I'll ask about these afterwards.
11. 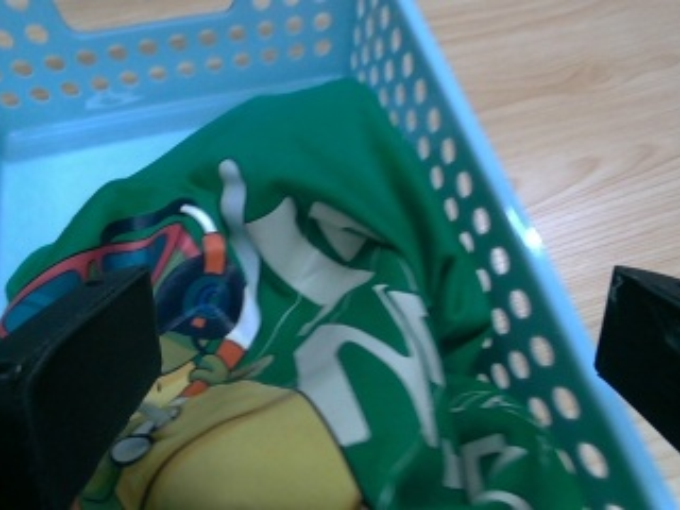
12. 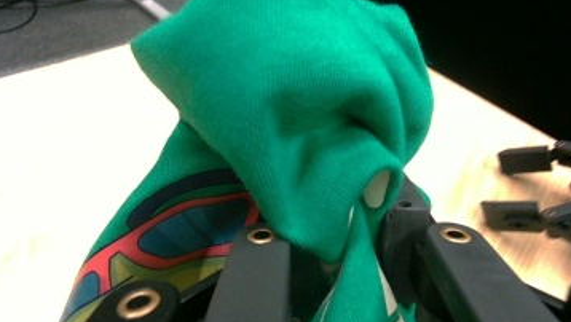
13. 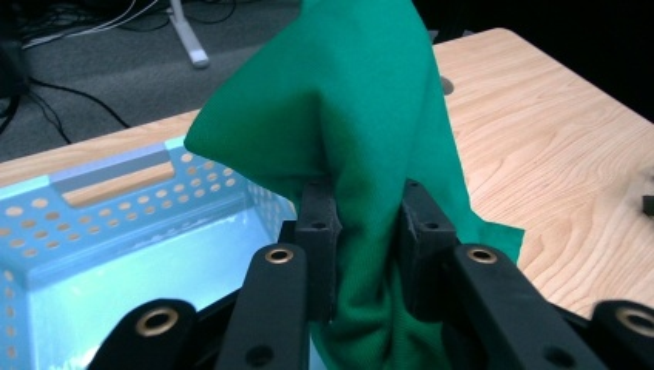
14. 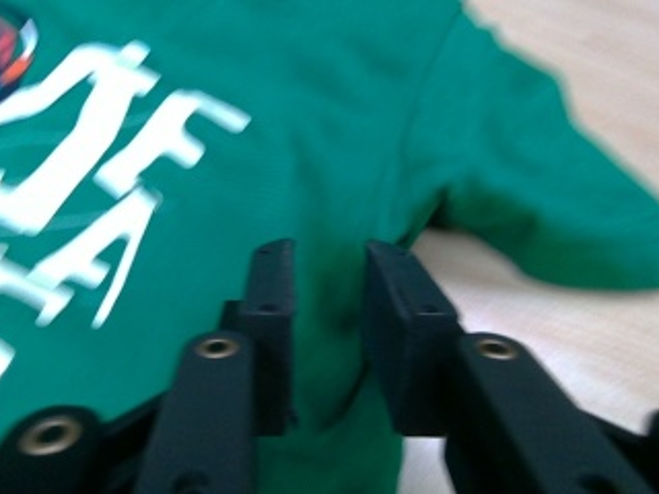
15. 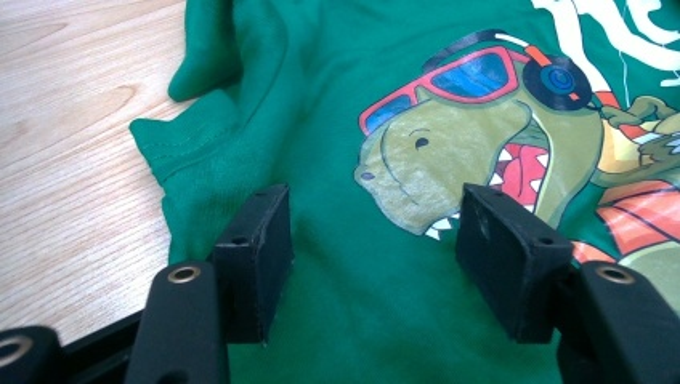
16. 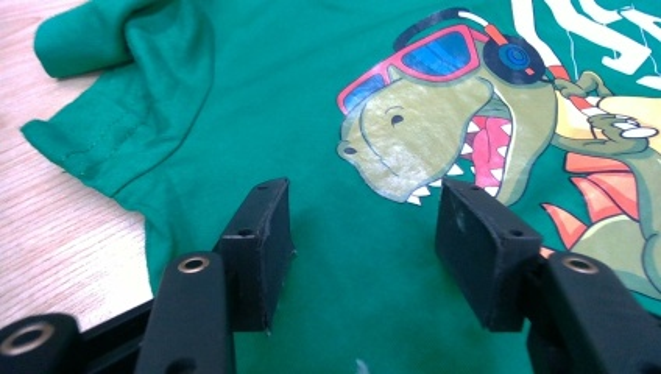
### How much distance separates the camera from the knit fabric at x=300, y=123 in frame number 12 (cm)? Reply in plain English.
The knit fabric at x=300, y=123 in frame number 12 sits about 7.7 cm away.

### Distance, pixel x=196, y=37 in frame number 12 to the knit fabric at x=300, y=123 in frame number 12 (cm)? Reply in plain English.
It comes to 2.8 cm.

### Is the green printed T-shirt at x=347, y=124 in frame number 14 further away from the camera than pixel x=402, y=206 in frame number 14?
Yes

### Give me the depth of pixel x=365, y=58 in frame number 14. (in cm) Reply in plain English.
Close to 17.9 cm.

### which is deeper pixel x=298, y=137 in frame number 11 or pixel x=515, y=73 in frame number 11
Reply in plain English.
Pixel x=515, y=73 in frame number 11, it's more distant.

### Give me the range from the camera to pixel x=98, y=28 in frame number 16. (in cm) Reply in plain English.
It's about 12.6 cm away.

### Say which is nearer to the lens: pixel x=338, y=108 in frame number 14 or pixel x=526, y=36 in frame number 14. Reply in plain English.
Pixel x=338, y=108 in frame number 14 is in front.

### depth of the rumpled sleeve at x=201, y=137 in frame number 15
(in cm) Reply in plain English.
Close to 11.5 cm.

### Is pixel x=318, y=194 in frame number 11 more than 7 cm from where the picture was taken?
Yes

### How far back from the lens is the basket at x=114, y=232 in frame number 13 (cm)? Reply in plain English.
Approximately 29.1 cm.

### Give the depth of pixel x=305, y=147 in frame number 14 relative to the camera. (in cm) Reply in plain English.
I'd say 14.7 cm.

